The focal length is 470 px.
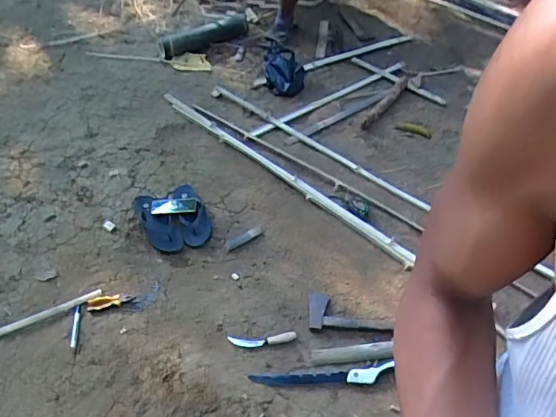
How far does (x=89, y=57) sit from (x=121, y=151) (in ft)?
2.97

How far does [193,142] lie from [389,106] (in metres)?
0.85

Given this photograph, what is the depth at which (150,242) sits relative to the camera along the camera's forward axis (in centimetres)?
164.9

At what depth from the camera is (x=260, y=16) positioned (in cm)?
256.8

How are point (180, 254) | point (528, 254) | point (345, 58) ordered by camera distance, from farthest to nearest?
point (345, 58)
point (180, 254)
point (528, 254)

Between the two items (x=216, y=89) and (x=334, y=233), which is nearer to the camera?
(x=334, y=233)

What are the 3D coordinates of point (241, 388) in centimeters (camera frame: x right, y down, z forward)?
(-10.6, 51.9, 132.6)

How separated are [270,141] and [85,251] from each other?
84.6cm

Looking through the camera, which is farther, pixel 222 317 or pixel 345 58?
pixel 345 58

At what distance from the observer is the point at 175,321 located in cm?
146.6

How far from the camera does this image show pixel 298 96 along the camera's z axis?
6.923ft

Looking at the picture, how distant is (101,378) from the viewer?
1.35 m

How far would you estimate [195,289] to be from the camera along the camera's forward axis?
1.54 meters

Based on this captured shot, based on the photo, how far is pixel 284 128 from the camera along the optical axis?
6.527ft

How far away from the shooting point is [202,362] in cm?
136.4

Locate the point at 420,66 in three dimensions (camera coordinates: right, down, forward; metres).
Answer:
(0.643, -0.644, 2.236)

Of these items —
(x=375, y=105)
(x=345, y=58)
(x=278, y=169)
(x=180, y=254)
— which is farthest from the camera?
(x=345, y=58)

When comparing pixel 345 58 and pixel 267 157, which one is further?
pixel 345 58

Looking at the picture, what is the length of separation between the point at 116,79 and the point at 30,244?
1.06 meters

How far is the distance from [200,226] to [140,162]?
463 millimetres

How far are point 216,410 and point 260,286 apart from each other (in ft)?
1.36

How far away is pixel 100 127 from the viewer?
6.859 feet

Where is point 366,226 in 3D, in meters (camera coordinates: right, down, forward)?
(0.310, 0.065, 1.681)
